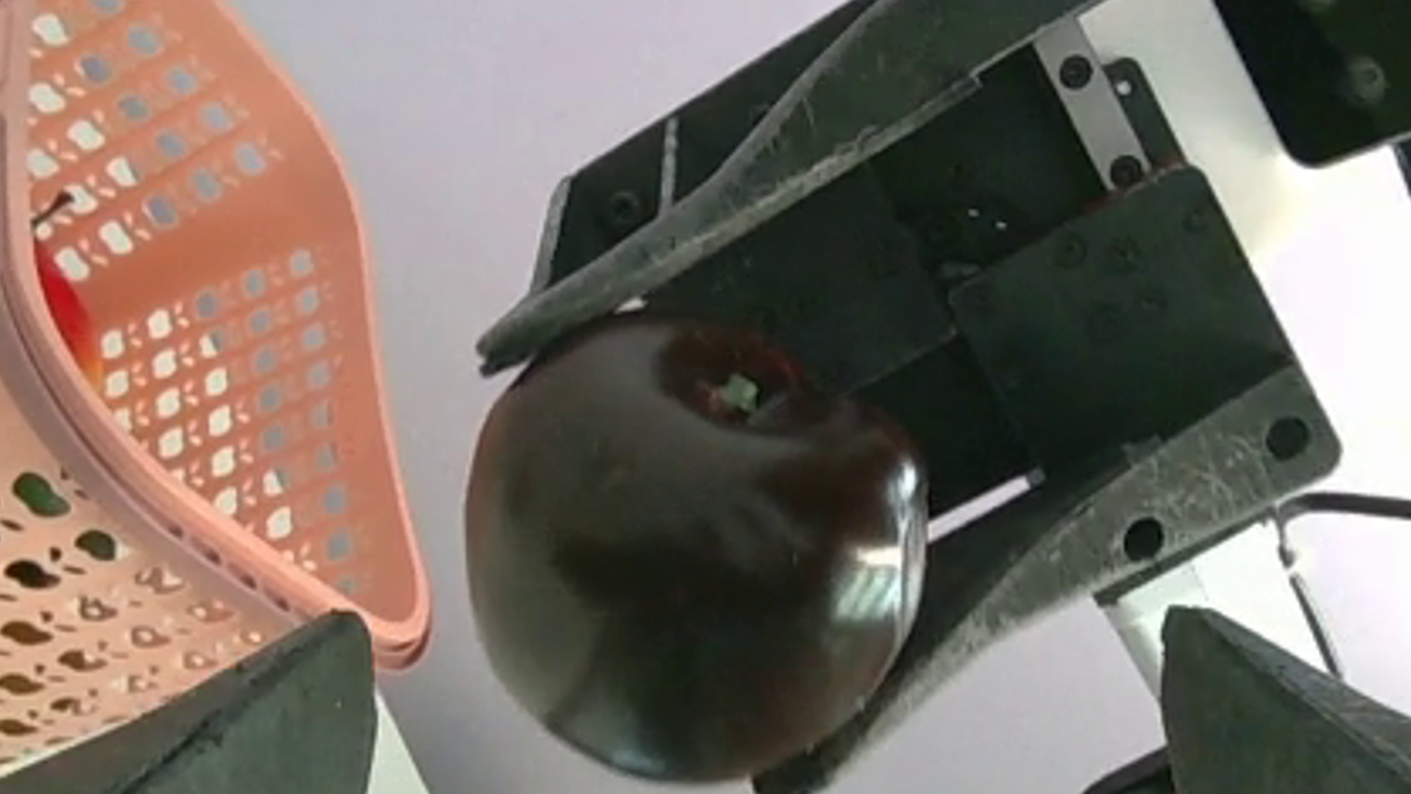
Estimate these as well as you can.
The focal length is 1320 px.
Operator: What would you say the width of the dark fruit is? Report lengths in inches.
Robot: approx. 2.4 inches
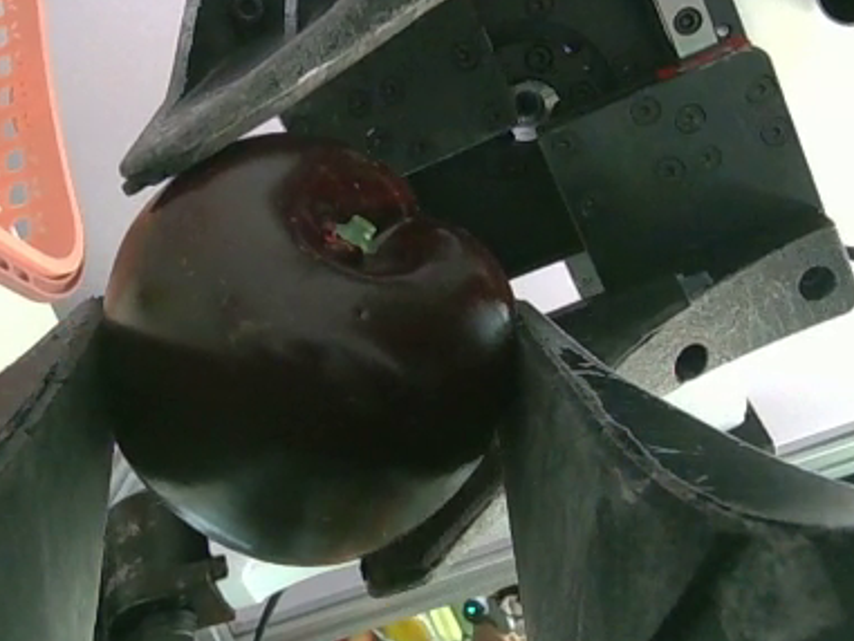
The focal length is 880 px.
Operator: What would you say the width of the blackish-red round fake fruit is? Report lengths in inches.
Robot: approx. 2.3 inches
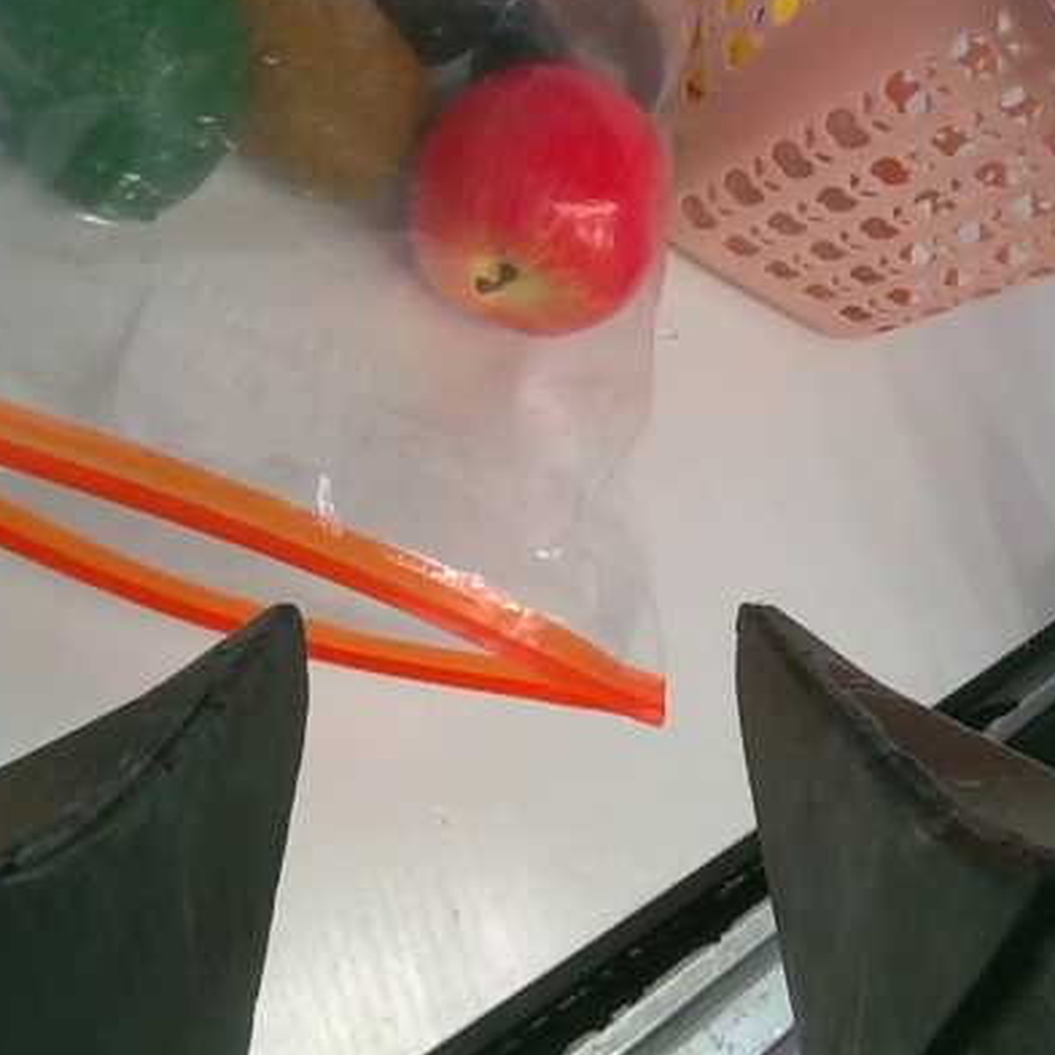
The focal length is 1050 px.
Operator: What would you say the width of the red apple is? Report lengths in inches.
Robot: approx. 2.8 inches
